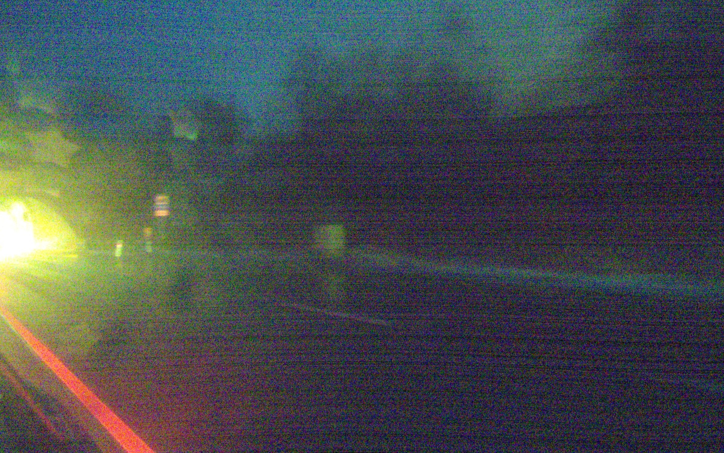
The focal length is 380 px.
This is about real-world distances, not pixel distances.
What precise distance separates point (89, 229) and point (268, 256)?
72.2 ft

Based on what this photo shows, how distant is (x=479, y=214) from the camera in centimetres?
1500

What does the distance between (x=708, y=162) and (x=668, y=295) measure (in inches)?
251

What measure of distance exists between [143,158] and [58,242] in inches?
399

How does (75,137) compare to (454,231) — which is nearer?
(454,231)

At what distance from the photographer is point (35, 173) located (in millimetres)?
34652

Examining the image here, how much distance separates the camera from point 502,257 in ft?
41.1

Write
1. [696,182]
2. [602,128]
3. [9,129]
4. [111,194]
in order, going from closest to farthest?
[696,182]
[602,128]
[111,194]
[9,129]

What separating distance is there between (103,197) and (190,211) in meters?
12.9

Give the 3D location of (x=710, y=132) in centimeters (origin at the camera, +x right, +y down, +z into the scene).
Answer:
(929, -236, 988)

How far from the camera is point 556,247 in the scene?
11.8m

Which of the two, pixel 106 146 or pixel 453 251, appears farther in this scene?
pixel 106 146

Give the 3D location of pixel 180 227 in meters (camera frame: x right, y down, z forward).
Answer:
(-12.06, 0.12, 25.82)

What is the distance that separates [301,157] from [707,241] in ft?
56.2

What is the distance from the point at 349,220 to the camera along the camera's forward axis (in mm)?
19530

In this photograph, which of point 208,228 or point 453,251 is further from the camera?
point 208,228

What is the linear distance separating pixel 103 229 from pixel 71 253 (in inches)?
101

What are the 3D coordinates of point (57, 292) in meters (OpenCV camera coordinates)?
(-7.66, 1.68, 9.63)

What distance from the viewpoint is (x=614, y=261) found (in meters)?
10.4

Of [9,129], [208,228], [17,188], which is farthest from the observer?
[9,129]

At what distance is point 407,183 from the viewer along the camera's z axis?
20.6m

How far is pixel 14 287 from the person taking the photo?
1074 centimetres

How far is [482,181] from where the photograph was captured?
15274mm
